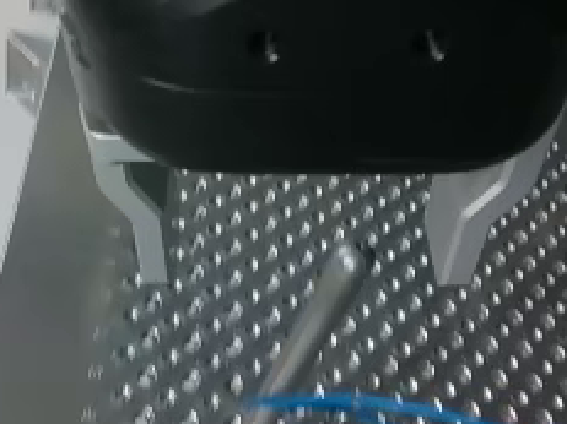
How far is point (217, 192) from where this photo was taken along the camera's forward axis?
41.7 cm

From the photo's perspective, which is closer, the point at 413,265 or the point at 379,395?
the point at 379,395

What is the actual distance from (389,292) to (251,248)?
7.9 cm

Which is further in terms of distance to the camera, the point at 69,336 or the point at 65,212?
the point at 65,212

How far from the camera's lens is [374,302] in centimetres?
39.8

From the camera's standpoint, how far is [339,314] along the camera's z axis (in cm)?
22.0

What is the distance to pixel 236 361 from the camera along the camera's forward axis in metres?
0.350

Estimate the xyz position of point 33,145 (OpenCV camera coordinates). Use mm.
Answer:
(-136, -36, 401)

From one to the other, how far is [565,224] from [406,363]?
171mm

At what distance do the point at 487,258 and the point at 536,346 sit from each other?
5.9 cm

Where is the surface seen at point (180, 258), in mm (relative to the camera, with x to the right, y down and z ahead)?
(-53, 24, 381)

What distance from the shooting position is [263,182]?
0.432 metres

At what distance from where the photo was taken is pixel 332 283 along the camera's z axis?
0.684ft

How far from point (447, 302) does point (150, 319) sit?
166mm

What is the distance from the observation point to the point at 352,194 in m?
0.448

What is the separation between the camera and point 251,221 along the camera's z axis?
1.345 ft

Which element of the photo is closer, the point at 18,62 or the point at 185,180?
the point at 185,180

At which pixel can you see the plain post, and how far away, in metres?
[300,341], 0.232 metres
